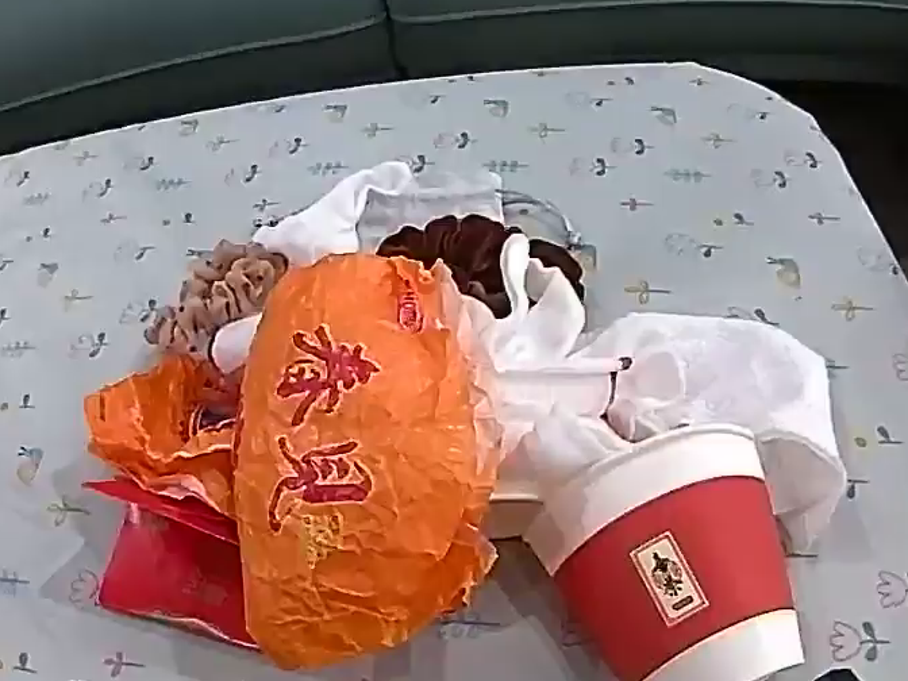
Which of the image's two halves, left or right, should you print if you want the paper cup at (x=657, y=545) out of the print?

Left

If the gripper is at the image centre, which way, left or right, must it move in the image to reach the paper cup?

Right

